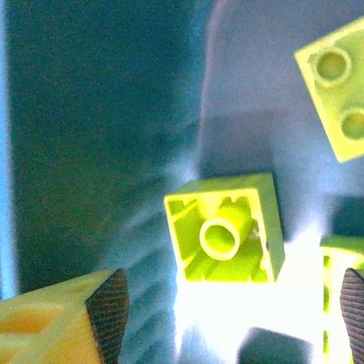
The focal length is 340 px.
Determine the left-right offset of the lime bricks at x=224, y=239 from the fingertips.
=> 0.3 cm left
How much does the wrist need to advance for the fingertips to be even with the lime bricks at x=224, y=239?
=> About 2.1 cm
